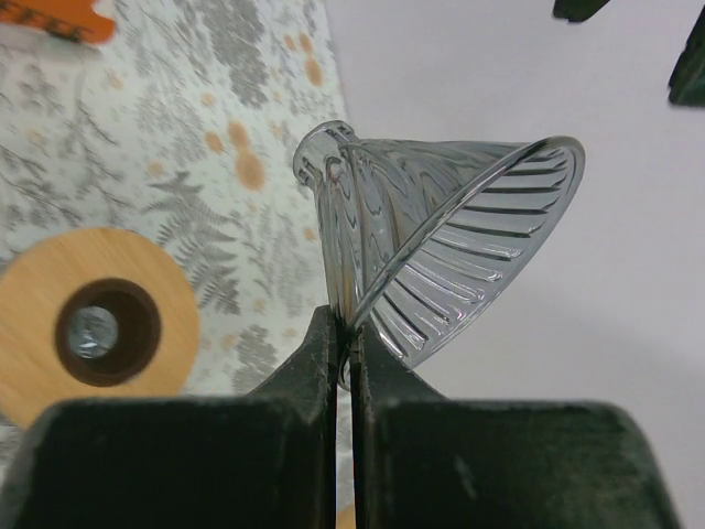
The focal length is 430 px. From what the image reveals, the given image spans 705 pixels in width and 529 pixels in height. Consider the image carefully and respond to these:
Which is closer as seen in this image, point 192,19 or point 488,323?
point 192,19

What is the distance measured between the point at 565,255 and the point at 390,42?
1.284ft

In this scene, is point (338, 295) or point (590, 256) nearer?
point (338, 295)

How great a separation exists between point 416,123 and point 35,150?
1.567 ft

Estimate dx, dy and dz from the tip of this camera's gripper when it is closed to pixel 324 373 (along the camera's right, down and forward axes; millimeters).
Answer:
(-3, 5, -60)

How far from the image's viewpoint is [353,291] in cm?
13.1

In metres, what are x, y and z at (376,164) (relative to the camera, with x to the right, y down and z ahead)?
(0.009, -0.034, 0.146)

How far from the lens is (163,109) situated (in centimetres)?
41.0

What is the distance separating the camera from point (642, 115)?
499mm

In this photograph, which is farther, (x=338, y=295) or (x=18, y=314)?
(x=18, y=314)

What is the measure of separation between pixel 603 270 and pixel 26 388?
60.1cm

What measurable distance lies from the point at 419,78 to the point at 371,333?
1.925 ft

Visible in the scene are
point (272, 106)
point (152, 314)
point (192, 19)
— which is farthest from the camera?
point (272, 106)

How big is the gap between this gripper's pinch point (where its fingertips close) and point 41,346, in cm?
16.3

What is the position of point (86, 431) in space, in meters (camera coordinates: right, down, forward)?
(-0.020, 0.012, 0.032)

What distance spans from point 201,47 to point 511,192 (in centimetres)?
41.8

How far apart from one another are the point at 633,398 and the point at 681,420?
5.6 centimetres

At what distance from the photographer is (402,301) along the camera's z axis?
0.589ft

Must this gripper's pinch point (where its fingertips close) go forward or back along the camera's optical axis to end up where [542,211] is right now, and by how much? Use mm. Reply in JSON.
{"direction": "forward", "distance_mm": 19}

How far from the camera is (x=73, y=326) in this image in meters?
0.239

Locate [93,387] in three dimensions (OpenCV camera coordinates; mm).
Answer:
(-140, 66, 232)

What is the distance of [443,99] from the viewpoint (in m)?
0.610

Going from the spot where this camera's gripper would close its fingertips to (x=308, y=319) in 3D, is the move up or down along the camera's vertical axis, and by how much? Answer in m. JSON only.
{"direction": "down", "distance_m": 0.051}

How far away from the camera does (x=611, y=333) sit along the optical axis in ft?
1.869

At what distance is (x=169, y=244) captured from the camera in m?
0.401

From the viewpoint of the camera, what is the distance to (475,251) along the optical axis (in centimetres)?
17.6

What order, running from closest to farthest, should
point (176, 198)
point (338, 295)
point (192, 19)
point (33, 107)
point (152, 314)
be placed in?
1. point (338, 295)
2. point (152, 314)
3. point (33, 107)
4. point (176, 198)
5. point (192, 19)
